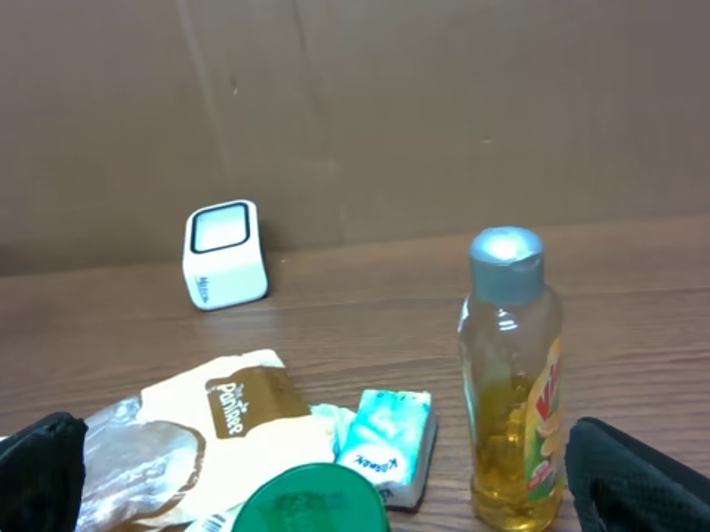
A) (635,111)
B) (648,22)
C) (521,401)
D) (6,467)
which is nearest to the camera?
(6,467)

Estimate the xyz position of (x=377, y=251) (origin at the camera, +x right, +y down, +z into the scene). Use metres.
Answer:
(0.029, -0.018, 0.616)

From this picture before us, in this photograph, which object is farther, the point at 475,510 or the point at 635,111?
the point at 635,111

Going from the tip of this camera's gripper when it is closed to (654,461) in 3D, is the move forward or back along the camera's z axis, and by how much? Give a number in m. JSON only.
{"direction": "back", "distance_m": 0.021}

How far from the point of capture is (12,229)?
2.539 feet

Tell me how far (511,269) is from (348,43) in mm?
431

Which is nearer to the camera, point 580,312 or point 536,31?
point 580,312

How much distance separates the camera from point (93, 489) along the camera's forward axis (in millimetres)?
283

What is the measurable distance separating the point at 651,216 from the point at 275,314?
1.468 feet

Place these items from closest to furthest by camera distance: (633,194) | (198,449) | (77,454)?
(77,454) < (198,449) < (633,194)

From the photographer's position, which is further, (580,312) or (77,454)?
(580,312)

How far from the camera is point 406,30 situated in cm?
52.3

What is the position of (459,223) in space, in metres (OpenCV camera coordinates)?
(0.132, -0.054, 0.616)

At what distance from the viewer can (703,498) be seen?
0.065 metres

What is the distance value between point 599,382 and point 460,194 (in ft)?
1.006

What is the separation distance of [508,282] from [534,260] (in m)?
0.014

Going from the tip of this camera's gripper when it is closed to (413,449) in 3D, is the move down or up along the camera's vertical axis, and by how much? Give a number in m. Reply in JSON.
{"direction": "down", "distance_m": 0.076}

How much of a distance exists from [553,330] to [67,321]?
598 mm

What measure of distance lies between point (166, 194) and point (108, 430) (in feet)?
1.418

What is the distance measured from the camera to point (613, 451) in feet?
0.267

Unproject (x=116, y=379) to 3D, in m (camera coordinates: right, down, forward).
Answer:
(-0.234, 0.111, 0.459)

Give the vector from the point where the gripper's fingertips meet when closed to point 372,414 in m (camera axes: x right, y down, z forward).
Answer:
(0.015, 0.063, 0.221)

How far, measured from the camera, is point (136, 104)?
623mm

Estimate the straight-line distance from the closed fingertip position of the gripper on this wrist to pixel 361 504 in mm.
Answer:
113

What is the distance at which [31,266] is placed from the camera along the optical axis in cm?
80.4

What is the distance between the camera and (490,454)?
23.7 centimetres

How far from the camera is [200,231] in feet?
1.876
